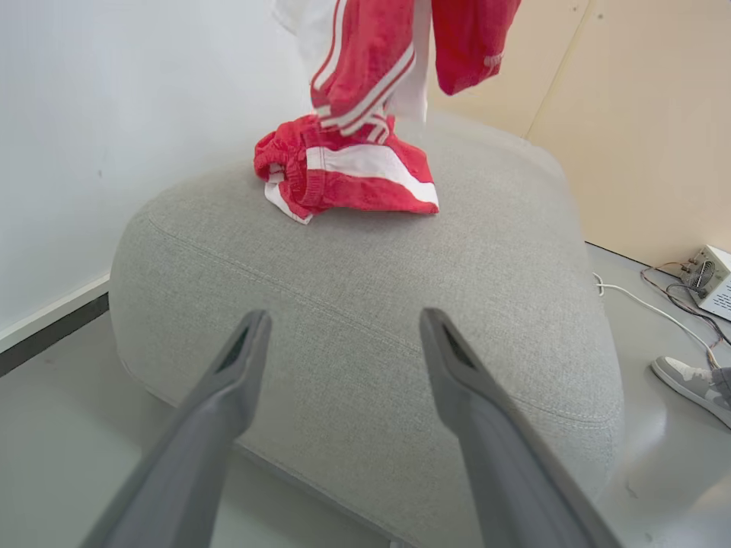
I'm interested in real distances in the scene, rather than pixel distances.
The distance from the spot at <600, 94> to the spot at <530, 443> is 164.9 cm.
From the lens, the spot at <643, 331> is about 113.1 cm away.
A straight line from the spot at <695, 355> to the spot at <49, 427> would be 151.2 cm long.
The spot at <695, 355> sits 108.7 cm from the camera.
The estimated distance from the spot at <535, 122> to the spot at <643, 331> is 82.6 cm.
